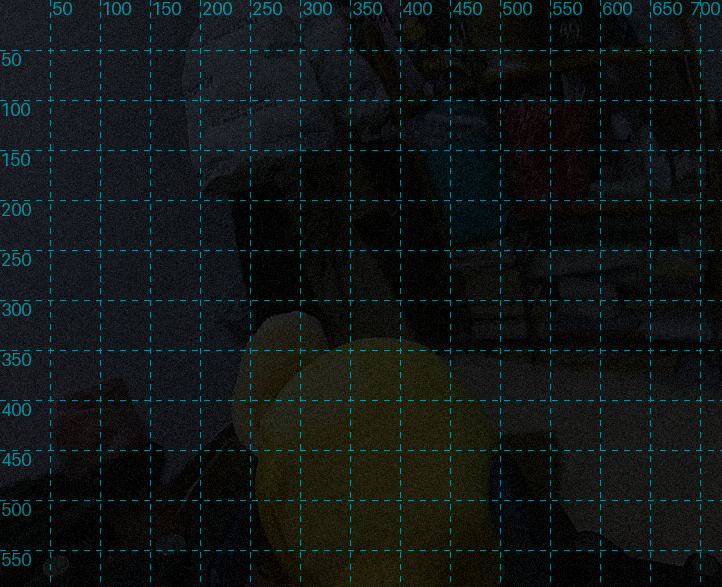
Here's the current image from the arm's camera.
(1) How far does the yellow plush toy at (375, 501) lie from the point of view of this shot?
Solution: Around 92 millimeters
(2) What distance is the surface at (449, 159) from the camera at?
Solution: Around 862 millimeters
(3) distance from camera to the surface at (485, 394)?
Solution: Around 425 millimeters
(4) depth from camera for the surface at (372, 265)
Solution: Around 1082 millimeters
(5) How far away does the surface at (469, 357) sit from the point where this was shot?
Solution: Around 513 millimeters
